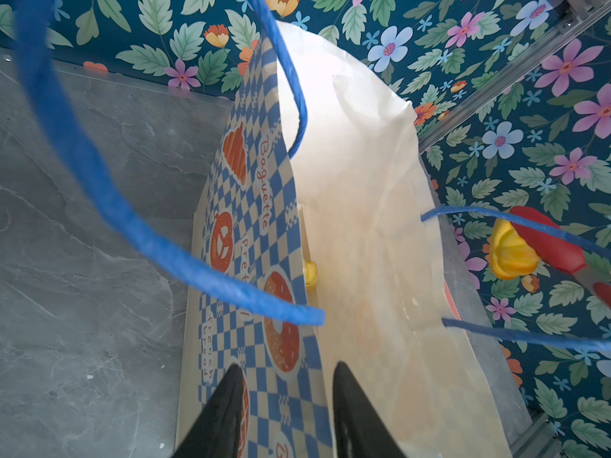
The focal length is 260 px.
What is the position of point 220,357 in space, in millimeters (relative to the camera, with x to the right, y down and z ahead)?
(-65, 91, 188)

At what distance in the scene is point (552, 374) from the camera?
62.0 centimetres

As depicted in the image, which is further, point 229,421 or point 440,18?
point 440,18

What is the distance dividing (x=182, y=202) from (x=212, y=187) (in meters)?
0.145

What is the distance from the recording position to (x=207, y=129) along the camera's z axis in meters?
0.455

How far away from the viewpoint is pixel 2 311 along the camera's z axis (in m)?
0.241

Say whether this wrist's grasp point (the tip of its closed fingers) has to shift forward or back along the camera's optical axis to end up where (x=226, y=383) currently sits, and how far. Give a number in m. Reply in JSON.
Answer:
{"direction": "back", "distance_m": 0.019}

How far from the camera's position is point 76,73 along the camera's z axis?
37.6 centimetres

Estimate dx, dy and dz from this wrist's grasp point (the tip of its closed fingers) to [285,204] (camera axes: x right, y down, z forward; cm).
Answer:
(-0.4, -6.2, 2.3)

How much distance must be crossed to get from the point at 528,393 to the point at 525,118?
63.1 centimetres

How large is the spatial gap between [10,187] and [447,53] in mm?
774

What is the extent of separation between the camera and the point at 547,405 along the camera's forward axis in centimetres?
63.0

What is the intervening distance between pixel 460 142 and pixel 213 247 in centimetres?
79.7

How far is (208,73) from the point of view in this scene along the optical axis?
1.521 ft

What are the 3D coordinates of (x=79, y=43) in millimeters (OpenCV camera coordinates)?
(-346, -266, 369)

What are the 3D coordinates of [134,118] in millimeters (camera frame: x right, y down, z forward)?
(-273, -165, 391)

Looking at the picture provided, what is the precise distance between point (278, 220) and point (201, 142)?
0.386 metres

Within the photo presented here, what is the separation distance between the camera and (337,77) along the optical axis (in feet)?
0.721

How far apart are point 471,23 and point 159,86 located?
604 mm

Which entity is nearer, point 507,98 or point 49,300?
point 49,300

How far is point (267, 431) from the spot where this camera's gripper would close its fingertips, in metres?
0.037

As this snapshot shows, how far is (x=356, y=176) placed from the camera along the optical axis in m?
0.288

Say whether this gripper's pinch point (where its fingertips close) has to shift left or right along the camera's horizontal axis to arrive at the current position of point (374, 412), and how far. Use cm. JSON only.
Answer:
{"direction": "right", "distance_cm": 2.5}

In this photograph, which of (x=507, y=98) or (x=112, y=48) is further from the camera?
(x=507, y=98)

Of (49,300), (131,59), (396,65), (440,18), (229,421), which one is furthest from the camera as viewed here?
(396,65)

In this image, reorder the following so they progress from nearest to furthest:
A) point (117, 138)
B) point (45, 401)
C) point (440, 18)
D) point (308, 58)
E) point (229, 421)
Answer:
point (229, 421)
point (308, 58)
point (45, 401)
point (117, 138)
point (440, 18)

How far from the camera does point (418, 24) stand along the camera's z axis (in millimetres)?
489
